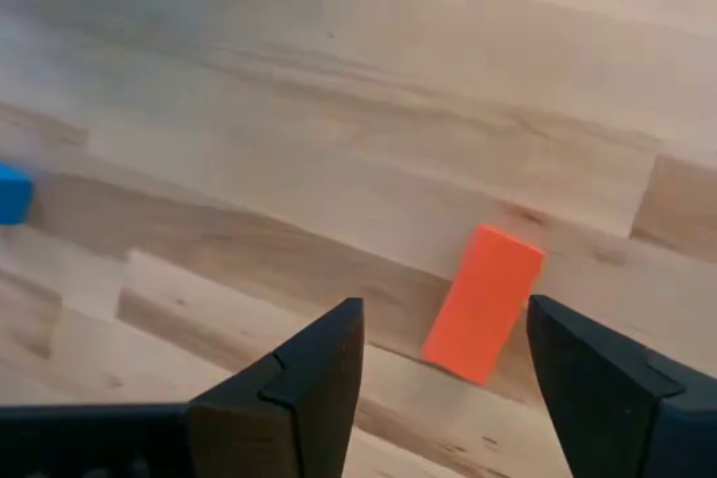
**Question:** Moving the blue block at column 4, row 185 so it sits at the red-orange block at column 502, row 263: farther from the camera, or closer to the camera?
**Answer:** closer

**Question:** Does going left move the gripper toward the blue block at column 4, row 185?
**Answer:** Yes

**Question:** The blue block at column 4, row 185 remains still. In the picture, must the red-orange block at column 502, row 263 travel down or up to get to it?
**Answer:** up

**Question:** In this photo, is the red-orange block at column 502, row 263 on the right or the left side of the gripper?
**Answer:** right

